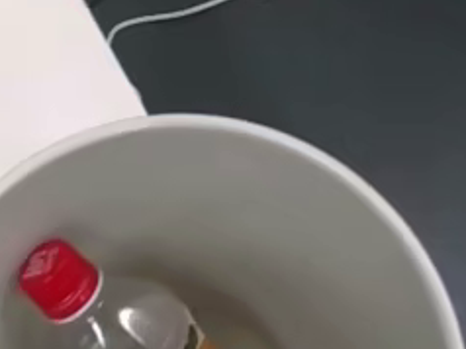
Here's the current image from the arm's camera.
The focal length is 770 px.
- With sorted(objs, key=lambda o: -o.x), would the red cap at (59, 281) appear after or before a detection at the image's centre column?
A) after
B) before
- A) after
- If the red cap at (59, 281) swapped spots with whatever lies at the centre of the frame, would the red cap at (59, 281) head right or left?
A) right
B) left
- A) right
